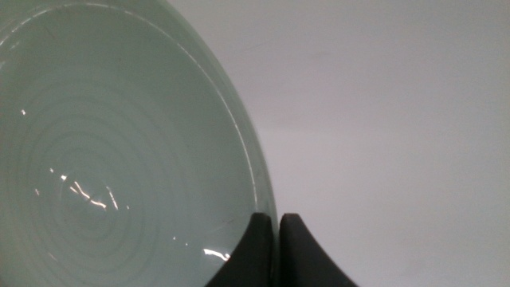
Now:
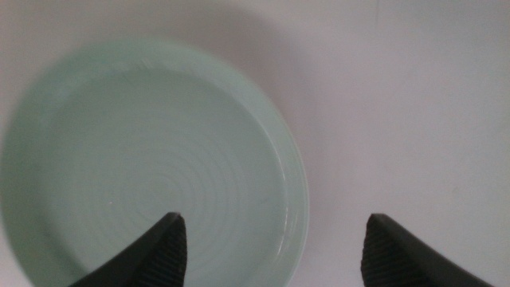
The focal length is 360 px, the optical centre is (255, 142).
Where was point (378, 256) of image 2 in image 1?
on the gripper
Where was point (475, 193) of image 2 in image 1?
[312, 167]
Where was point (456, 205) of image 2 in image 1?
[301, 180]
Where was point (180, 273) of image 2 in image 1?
on the gripper
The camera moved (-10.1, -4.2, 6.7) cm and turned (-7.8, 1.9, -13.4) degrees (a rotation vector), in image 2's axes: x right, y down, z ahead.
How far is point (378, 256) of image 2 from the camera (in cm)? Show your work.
In image 1: it moves with the camera, so can't triangulate
Estimated depth ≈ 10.4 cm
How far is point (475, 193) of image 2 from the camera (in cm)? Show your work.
In image 1: (312, 167)
Lens distortion: small
Corrected for the turn = (312, 167) rotated by (7.8, -1.9, 13.4) degrees = (298, 129)
Disparity in x = 298 − 475 = -177 px
Pixels from centre = 298 − 255 = 43 px
Depth = (focal length × move right − pixels from centre × move ahead) / disparity = (360 × (-10.1) − 43 × 6.7) / (-177) = (-3636 − 288.1) / (-177) = -3924.1 / (-177) = 22.2 cm
